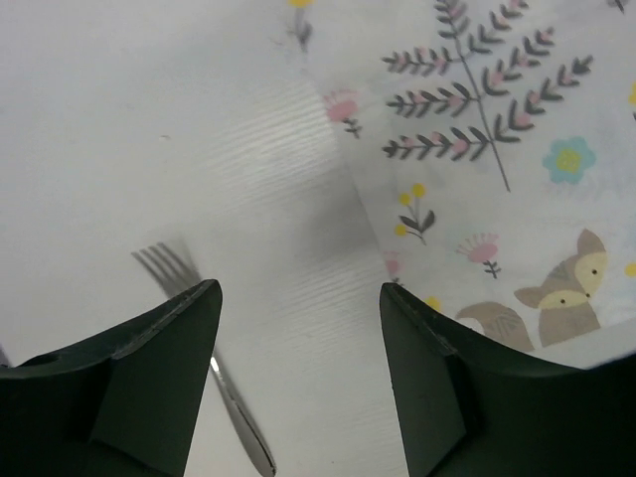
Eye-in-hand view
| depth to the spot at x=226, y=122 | 227 millimeters |
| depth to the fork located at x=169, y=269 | 253 millimeters |
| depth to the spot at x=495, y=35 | 201 millimeters |
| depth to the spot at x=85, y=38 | 225 millimeters |
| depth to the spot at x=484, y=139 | 214 millimeters |
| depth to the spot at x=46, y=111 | 238 millimeters |
